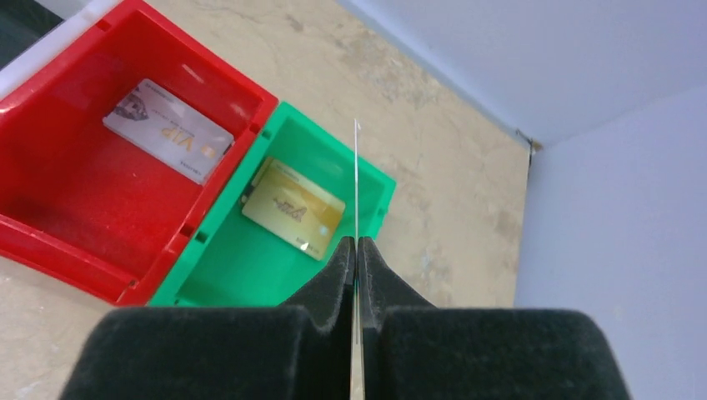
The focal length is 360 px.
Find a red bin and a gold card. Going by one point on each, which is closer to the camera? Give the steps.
Red bin: pixel (104, 212), depth ≈ 26.8 cm
Gold card: pixel (290, 206), depth ≈ 34.0 cm
Comparison: 26.8 < 34.0
Answer: red bin
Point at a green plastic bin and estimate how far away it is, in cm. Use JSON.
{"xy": [239, 267], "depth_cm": 30.9}
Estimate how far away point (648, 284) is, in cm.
37.2
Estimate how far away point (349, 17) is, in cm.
45.3
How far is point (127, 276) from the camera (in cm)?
23.2
